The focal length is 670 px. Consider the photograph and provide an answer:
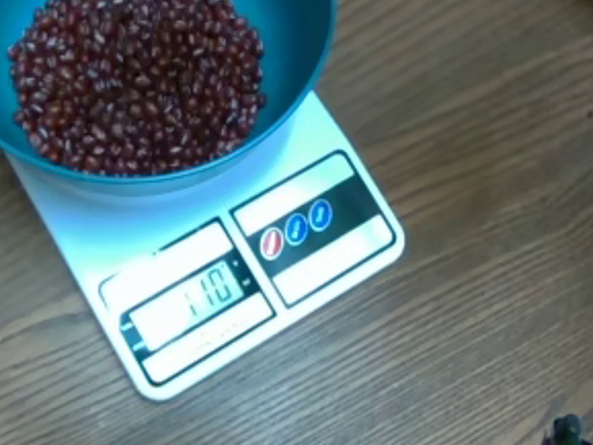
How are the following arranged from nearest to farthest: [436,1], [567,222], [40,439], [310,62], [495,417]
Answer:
[310,62]
[40,439]
[495,417]
[567,222]
[436,1]

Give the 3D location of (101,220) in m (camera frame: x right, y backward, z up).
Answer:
(-0.094, -0.313, 0.001)

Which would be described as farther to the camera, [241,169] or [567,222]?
[567,222]

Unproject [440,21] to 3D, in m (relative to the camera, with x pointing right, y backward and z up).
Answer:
(0.083, -0.404, 0.118)

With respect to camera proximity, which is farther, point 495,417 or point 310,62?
point 495,417

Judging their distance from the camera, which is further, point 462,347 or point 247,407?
point 462,347

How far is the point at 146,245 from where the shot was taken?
314 mm

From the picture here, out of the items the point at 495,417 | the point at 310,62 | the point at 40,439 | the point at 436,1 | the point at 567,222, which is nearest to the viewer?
the point at 310,62

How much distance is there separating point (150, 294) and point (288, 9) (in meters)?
0.15

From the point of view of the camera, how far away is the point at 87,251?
0.31 meters

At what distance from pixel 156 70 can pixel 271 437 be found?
183mm

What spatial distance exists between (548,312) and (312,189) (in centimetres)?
13.9

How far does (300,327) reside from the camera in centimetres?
33.6

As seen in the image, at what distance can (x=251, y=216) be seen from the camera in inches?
12.89

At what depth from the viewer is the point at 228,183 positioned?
0.33 m

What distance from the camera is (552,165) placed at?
38.6 cm

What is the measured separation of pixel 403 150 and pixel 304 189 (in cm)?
7.0

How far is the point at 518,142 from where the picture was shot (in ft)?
1.27

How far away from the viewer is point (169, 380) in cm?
30.4

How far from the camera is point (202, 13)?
32.6 cm

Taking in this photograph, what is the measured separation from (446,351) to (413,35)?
182 mm

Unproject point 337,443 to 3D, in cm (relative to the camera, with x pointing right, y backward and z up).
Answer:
(1.9, -32.2, -10.6)

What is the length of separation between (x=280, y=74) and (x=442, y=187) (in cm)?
11.4
